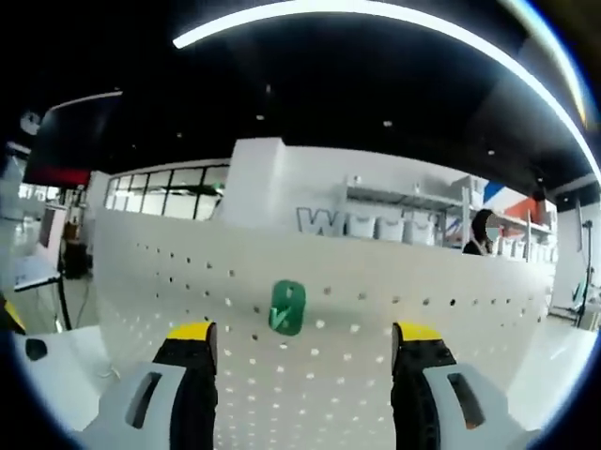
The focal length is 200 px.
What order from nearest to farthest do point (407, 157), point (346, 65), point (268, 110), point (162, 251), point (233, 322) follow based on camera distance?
point (233, 322) < point (162, 251) < point (346, 65) < point (268, 110) < point (407, 157)

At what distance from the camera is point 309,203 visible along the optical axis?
2.61m

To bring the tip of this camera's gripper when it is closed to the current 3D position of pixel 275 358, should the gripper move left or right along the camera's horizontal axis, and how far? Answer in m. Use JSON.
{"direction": "left", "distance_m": 0.035}

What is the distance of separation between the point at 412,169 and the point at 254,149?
2.27 metres

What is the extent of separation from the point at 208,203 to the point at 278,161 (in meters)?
1.60

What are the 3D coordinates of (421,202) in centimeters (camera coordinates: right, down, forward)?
(143.6, -36.7, 212.3)

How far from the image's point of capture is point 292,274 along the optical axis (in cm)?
14.3

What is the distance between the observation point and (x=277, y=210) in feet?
8.76

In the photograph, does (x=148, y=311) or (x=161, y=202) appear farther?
(x=161, y=202)

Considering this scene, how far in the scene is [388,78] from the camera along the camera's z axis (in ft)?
4.43

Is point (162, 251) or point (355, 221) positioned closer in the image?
point (162, 251)

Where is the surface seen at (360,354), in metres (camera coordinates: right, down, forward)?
(0.043, 0.095, 0.127)

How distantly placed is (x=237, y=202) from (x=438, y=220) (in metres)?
2.82

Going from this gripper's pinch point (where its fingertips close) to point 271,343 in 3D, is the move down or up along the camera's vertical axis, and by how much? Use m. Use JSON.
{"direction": "down", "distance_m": 0.035}

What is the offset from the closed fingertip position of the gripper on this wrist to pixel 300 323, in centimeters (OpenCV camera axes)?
(-1.4, 1.3, 1.0)

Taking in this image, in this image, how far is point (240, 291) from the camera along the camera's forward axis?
0.15 meters

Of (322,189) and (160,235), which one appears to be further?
(322,189)

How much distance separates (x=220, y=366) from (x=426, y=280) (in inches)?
7.79

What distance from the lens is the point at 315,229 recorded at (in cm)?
256.3

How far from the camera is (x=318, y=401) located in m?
0.13

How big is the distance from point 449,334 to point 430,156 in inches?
118.39

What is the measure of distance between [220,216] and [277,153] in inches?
46.24

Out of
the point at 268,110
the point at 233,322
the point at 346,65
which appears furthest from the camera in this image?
the point at 268,110

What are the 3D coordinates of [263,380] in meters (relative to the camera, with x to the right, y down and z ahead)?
(-0.037, 0.134, 0.140)

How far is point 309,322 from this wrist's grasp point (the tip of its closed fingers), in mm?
17

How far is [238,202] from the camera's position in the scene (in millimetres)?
2553

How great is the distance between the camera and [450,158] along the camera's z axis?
2.20 metres
